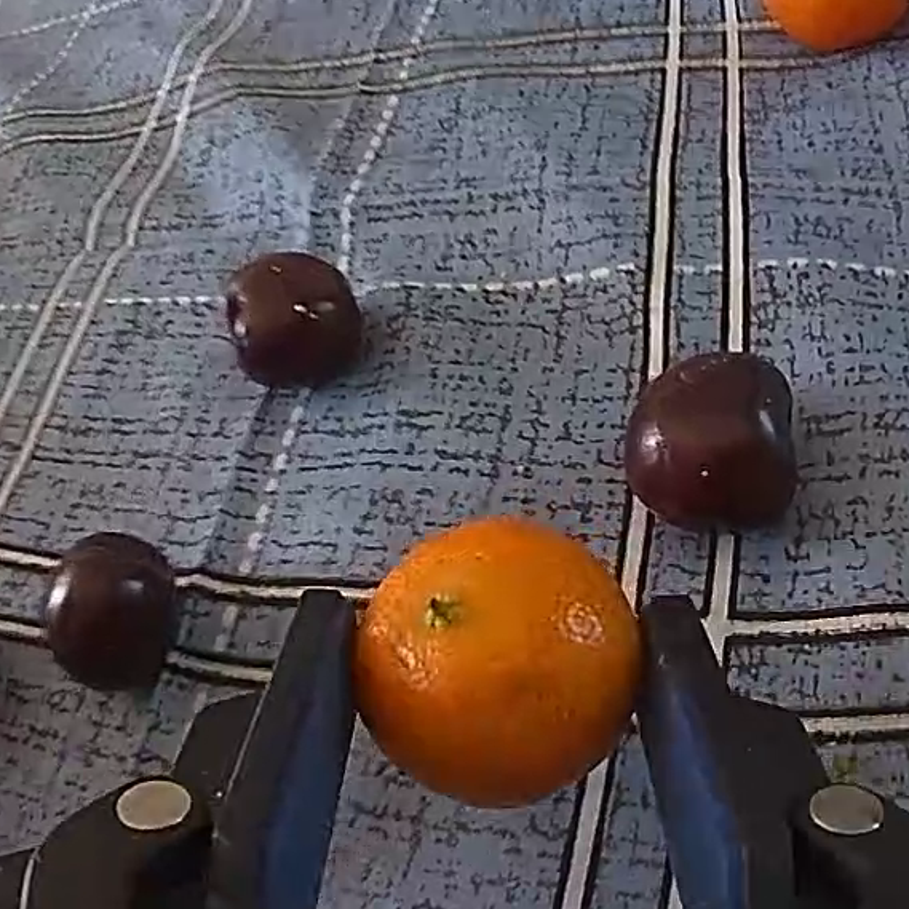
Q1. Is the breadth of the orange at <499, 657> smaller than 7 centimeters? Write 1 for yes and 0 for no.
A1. 1

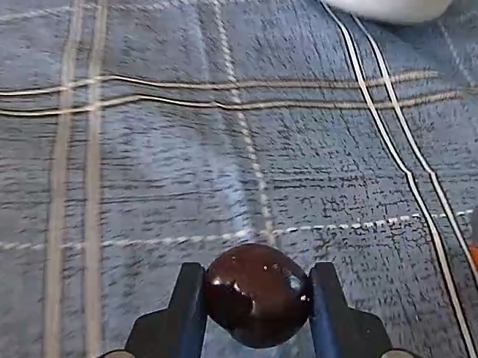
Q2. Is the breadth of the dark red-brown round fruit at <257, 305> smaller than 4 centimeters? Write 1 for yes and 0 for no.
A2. 1

